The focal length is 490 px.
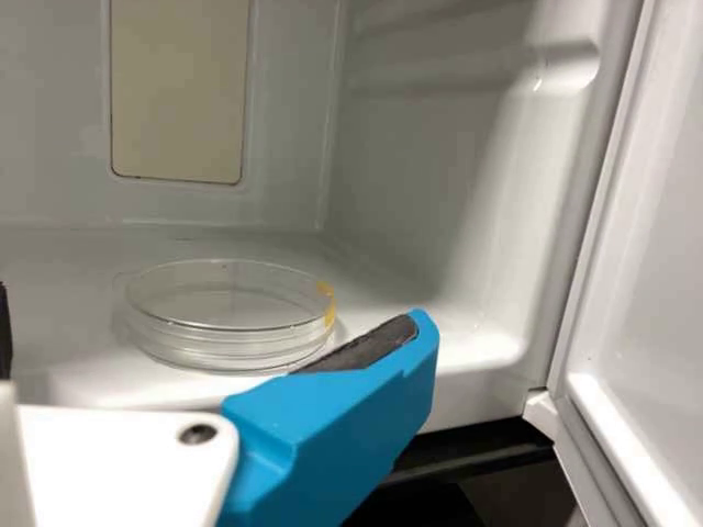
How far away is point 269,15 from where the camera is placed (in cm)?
39.9

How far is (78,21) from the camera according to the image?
1.180 feet

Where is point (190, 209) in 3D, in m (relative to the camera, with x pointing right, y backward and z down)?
(-0.137, -0.424, -0.046)

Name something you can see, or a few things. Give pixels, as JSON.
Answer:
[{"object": "round petri dish", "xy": [225, 313]}]

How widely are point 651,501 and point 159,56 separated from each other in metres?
0.407

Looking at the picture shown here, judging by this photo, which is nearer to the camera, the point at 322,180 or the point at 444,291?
the point at 444,291

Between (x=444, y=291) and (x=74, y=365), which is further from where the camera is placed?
(x=444, y=291)

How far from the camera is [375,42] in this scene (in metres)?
0.378

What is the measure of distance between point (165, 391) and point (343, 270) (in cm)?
18.7

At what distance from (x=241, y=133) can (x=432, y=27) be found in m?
0.184

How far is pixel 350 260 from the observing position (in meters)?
0.376

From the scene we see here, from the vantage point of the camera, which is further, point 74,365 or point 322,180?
point 322,180

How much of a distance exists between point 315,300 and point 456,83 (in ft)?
0.495

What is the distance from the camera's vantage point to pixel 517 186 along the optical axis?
0.241 m

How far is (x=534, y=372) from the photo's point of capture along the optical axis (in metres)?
0.232

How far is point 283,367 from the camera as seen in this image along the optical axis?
0.201 metres

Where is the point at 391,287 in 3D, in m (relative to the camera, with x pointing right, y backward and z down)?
(0.026, -0.321, 0.016)

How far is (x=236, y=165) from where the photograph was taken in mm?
426
